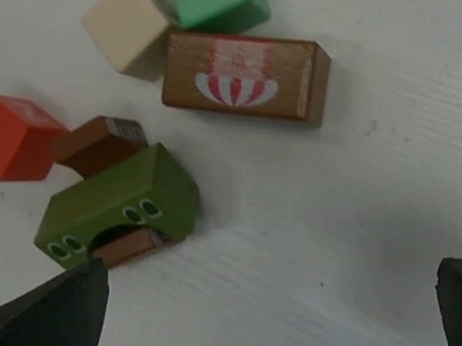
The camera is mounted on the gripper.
right or left: gripper position relative to the red cube at pixel [9, 135] in the photo?
Answer:
right
right or left: where does the red cube at pixel [9, 135] have to go to get to the brown block at pixel [220, 73]?
Answer:
right
Is advancing the gripper 6 cm too little to take its fingertips up to the brown block at pixel [220, 73]? Reply YES or NO.
Answer:
YES
As seen in the frame, should the red cube at pixel [9, 135] be carried up or down to reach the brown block at pixel [220, 73]?
Answer:
up
Looking at this image, if the gripper moves 4.2 cm forward, will the fingertips travel beyond the red cube at pixel [9, 135]? Reply YES or NO.
Answer:
NO
